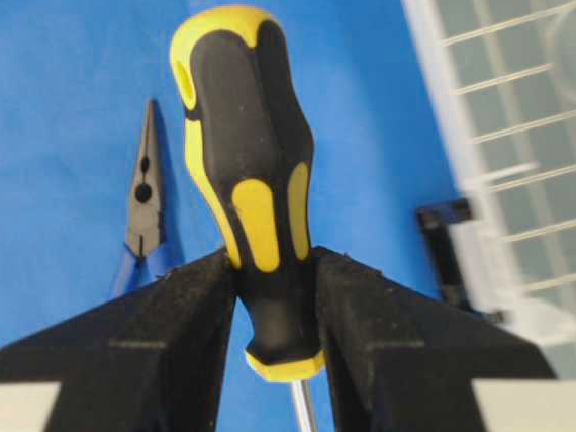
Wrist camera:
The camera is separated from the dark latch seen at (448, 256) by 0.289 meters.
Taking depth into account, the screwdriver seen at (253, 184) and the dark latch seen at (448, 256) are 0.183 meters apart.
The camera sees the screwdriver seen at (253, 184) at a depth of 0.124 meters.
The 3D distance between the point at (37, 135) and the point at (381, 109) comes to 0.181 meters.
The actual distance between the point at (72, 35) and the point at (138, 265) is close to 0.124 meters.
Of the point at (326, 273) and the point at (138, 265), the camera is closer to the point at (326, 273).
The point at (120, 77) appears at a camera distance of 0.338 meters.
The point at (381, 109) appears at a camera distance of 0.312 meters.
